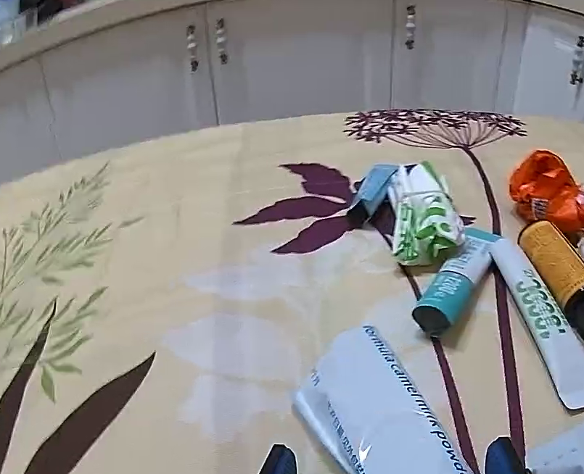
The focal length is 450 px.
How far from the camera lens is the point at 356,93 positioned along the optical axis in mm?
1111

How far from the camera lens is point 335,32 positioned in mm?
1016

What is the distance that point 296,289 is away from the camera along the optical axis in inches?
8.44

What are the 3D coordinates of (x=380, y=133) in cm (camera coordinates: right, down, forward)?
(7.2, -9.0, 37.2)

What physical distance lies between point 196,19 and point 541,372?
1.062 m

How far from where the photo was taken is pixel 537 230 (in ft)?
0.657

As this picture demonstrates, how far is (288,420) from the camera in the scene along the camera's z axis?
154 mm

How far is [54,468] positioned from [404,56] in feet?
3.695

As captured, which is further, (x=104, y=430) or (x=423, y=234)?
(x=423, y=234)

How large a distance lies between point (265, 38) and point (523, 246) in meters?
0.967

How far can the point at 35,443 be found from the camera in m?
0.156

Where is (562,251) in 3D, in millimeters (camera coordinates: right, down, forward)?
(128, 2, 185)

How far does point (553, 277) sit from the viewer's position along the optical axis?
0.181m

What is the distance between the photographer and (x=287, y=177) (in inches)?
12.44

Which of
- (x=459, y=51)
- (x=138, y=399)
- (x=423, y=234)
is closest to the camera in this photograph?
(x=138, y=399)

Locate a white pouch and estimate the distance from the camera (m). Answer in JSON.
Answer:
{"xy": [391, 445], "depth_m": 0.116}

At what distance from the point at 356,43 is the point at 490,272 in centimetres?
97.1

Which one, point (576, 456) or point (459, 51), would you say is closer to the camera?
point (576, 456)
